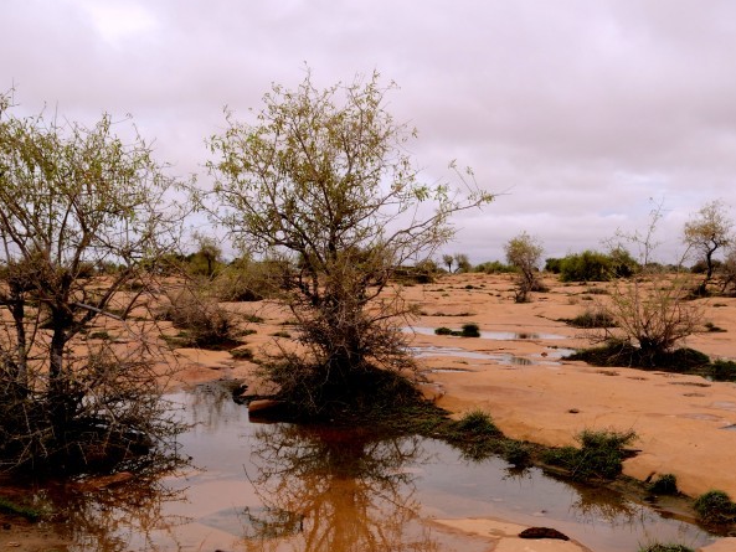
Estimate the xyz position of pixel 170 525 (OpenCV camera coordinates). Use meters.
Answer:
(-2.02, 2.59, 7.32)

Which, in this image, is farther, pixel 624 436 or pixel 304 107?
pixel 304 107

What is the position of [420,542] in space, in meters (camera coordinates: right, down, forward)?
(0.52, 2.65, 6.70)

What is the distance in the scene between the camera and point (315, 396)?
488 inches

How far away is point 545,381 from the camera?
13.1 metres

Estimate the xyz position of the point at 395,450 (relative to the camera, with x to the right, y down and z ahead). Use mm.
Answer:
(422, 2650, 10352)

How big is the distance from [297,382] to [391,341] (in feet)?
5.94

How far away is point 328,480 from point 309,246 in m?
5.02

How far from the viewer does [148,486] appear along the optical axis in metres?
8.62

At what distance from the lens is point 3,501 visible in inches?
297

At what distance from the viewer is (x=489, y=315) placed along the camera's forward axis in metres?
29.0

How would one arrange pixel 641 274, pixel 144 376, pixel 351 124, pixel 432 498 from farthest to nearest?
1. pixel 641 274
2. pixel 351 124
3. pixel 144 376
4. pixel 432 498

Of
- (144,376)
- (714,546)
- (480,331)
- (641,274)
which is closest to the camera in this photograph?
(714,546)

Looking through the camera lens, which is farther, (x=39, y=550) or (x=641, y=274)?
(x=641, y=274)

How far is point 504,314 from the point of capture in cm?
2935

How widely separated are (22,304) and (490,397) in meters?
7.33

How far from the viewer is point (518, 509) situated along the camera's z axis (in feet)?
25.4

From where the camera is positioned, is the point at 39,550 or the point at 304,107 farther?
the point at 304,107

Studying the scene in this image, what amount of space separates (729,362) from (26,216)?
45.7 feet

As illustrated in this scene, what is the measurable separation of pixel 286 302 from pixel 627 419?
6277 millimetres

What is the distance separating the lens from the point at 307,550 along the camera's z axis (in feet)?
21.7

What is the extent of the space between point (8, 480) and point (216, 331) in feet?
35.3

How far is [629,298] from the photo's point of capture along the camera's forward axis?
1620cm
